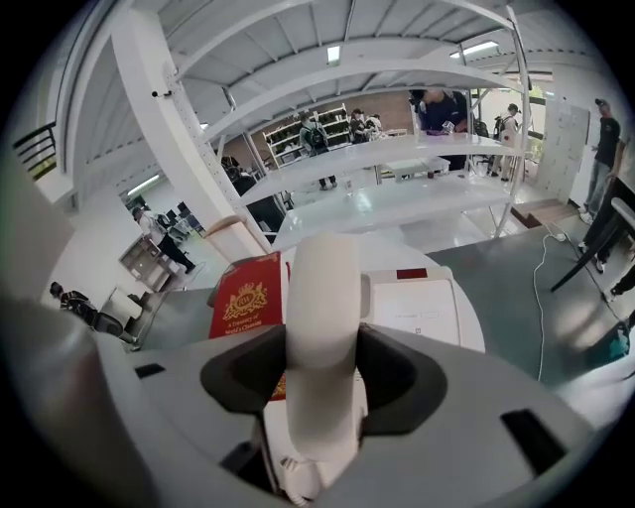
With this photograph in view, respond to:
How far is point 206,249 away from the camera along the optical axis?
3.305 metres

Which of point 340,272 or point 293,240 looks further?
point 293,240

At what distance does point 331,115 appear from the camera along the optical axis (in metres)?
3.829

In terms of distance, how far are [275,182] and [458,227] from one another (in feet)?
5.924

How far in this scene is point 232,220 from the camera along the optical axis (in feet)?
2.456

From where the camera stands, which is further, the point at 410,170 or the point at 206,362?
the point at 410,170

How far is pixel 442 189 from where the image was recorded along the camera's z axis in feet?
3.035

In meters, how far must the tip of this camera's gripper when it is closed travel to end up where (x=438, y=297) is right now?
0.155

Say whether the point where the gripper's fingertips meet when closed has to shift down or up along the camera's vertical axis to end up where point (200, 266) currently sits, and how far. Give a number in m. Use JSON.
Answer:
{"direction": "down", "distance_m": 0.251}

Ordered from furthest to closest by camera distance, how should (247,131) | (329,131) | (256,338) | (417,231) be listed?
(329,131) > (417,231) > (247,131) > (256,338)

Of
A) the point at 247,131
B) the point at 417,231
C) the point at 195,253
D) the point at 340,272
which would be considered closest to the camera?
the point at 340,272

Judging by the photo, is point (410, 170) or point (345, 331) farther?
point (410, 170)

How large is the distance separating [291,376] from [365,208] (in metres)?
1.095

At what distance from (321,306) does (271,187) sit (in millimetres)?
841

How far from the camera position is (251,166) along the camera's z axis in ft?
16.401

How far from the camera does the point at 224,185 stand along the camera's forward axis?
75.5 centimetres

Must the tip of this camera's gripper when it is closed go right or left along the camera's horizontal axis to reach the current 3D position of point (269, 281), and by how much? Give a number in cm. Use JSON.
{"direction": "left", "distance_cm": 9.1}

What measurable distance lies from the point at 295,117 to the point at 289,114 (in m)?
4.649

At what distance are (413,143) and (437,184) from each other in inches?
19.98

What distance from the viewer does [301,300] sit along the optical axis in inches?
4.06

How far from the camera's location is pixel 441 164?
3.426ft

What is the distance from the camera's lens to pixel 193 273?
2.630 meters

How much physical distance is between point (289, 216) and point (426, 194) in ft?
3.835

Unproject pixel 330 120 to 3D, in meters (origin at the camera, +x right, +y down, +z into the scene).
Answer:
(0.319, -4.267, 3.952)

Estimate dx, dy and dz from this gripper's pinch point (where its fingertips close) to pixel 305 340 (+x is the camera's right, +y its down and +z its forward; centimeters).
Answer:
(-0.4, 0.7, -1.3)

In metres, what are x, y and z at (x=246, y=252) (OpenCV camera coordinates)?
(-0.511, 0.001, 0.973)

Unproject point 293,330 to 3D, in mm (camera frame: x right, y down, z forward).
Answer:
(-19, 55, 98)
